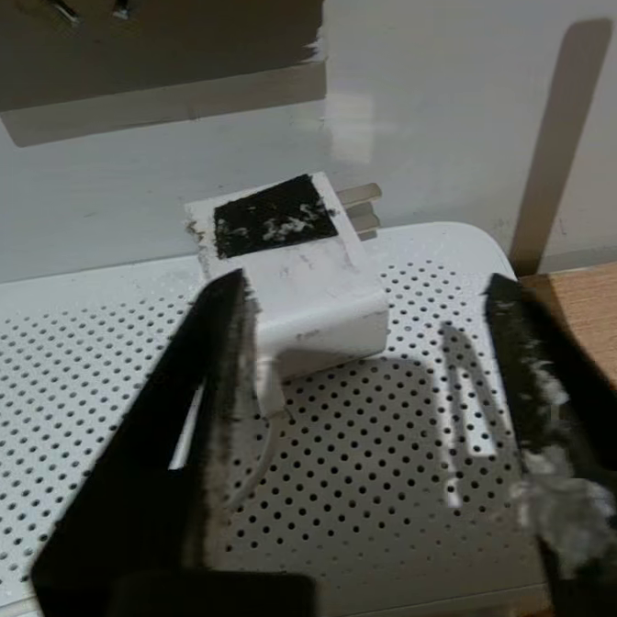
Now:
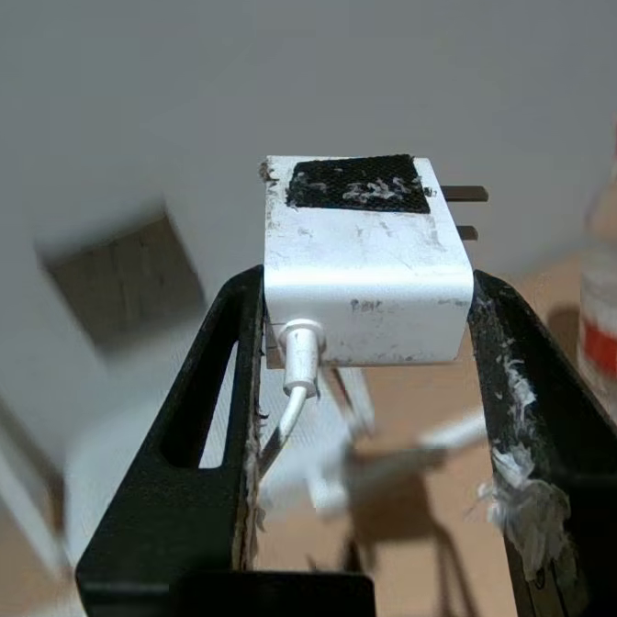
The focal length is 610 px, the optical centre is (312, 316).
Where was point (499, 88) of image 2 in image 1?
out of view
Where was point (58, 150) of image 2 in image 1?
out of view
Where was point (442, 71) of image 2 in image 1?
out of view
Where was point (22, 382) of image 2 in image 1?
out of view
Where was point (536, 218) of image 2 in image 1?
out of view
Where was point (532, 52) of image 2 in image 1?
out of view
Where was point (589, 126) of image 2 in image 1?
out of view
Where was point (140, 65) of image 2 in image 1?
out of view
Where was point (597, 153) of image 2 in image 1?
out of view
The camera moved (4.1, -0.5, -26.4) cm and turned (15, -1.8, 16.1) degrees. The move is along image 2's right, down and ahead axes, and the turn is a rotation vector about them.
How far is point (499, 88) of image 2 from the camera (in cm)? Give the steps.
Same point in image 1: out of view, so can't triangulate
Depth ≈ 42.5 cm
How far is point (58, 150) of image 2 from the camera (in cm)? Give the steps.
Same point in image 1: out of view, so can't triangulate
Depth ≈ 34.8 cm
